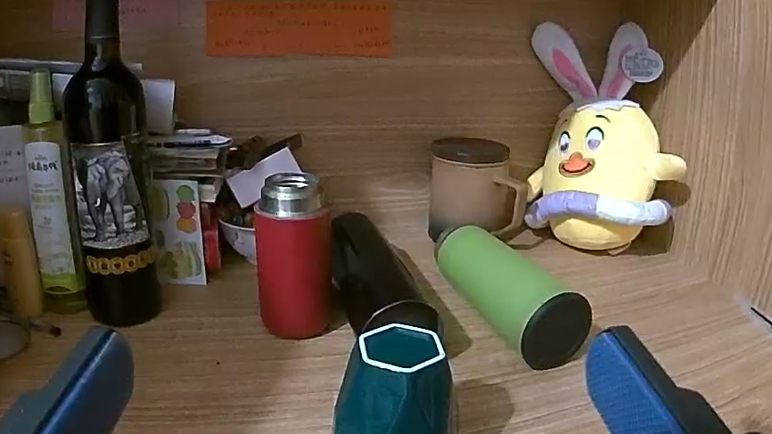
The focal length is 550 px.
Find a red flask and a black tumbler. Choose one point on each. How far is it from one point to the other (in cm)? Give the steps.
Red flask: at (292, 265), depth ≈ 41.1 cm
Black tumbler: at (374, 272), depth ≈ 42.9 cm
Gap across the image ≈ 6.3 cm
Depth gap = 42.9 - 41.1 = 1.8 cm
Straight-line distance = √(gap across the image² + depth gap²) = √(6.3² + 1.8²) = 6.6 cm
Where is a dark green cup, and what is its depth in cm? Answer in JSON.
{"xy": [396, 424], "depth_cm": 24.8}
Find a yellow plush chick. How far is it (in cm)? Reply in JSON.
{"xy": [606, 175], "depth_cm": 55.4}
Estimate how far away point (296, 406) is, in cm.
34.8
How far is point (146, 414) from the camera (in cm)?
32.3
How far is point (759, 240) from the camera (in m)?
0.448
